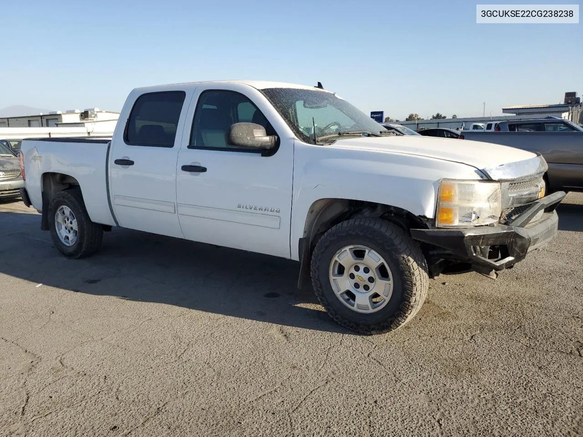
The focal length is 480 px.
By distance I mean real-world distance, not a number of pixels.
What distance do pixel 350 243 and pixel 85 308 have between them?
250 centimetres

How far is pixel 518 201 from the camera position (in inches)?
143

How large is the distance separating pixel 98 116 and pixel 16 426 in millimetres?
37735

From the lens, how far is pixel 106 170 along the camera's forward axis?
207 inches

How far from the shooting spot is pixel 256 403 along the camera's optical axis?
280 cm

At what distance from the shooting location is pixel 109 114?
39500 mm

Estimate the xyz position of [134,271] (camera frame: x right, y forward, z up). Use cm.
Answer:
(-178, 543, -60)

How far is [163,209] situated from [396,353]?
2.68 meters

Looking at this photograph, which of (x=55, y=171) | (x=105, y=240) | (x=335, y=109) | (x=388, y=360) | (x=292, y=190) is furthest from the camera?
(x=105, y=240)

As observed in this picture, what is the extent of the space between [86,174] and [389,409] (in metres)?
4.30

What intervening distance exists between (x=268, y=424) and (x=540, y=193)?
9.76 feet

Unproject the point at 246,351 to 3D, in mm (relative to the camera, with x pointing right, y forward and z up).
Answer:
(-323, 3445, -956)

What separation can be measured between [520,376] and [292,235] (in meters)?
1.93

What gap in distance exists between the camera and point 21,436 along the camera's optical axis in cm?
257

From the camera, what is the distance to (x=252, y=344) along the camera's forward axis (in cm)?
355

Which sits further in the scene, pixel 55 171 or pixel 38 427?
pixel 55 171

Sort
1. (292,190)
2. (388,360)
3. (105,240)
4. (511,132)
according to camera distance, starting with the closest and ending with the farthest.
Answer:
(388,360) → (292,190) → (105,240) → (511,132)

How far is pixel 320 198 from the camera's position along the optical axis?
3758mm

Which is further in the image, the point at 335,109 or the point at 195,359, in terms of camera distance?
the point at 335,109

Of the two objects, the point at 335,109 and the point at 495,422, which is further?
the point at 335,109

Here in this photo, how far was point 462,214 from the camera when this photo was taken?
3.31 m

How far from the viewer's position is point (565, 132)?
855cm

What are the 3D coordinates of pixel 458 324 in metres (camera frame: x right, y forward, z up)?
(1.33, 3.81, -0.84)
